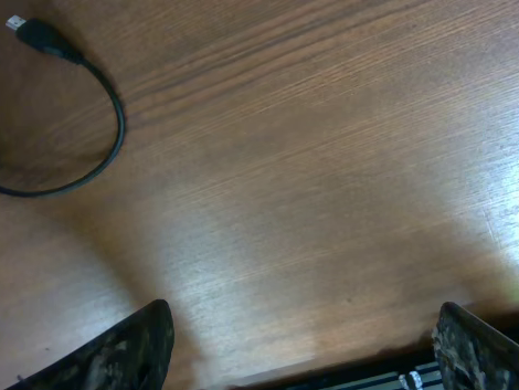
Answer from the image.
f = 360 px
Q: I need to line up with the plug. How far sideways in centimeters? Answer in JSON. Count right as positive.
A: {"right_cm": -21.0}
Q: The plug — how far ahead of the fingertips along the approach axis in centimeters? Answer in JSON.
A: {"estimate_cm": 23.3}
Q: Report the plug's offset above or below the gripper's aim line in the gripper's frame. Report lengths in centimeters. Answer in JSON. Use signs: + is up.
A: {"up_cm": 7.2}
